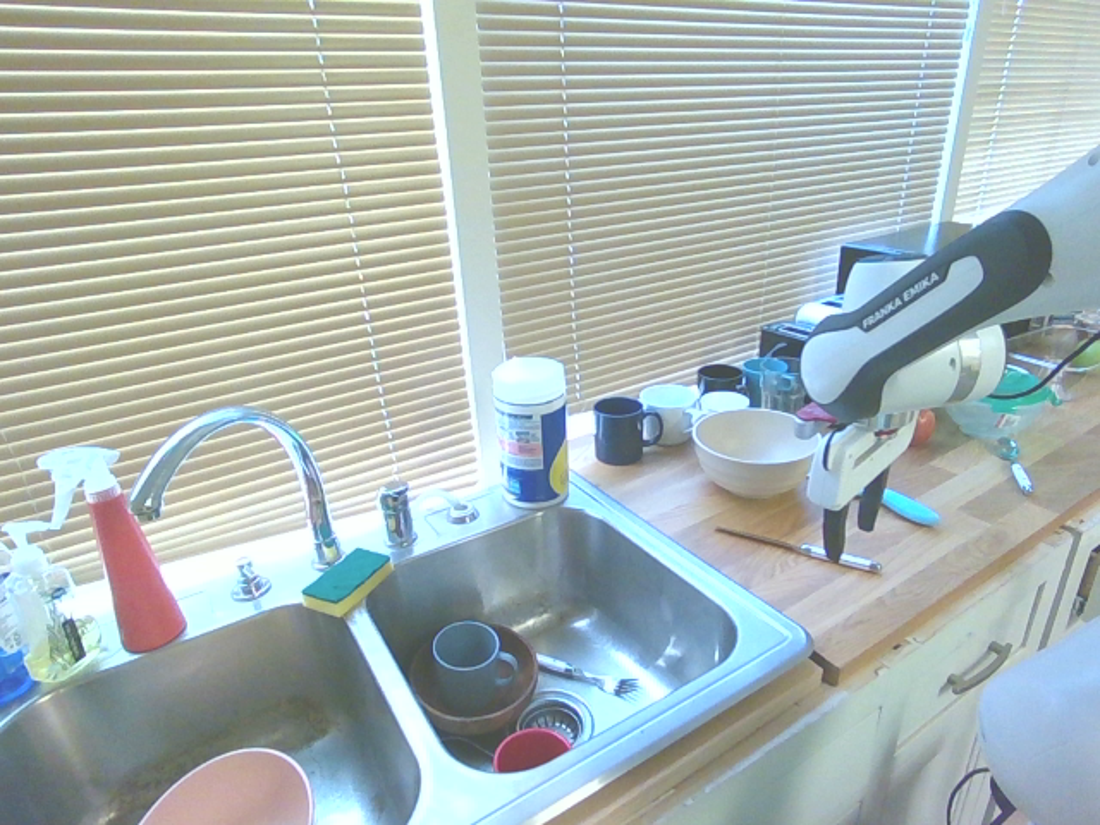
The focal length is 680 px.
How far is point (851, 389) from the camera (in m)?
0.581
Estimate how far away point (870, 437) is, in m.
0.728
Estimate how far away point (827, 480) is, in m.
0.706
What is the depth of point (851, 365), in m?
0.575
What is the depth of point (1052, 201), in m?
0.430
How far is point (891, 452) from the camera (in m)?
0.787
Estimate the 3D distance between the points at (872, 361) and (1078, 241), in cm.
16.3
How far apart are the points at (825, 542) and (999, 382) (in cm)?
26.8
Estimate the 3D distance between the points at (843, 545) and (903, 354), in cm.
32.3
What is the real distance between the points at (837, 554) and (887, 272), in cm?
32.5
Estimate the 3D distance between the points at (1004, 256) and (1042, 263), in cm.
2.1
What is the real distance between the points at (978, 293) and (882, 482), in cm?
40.5
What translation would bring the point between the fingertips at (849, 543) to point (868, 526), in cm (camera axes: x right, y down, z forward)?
3.2, -1.8, 1.9
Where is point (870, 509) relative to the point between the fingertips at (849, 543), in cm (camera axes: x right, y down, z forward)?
3.0, -4.0, 1.0
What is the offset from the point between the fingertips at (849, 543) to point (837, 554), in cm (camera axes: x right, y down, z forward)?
-3.2, 0.4, -4.1
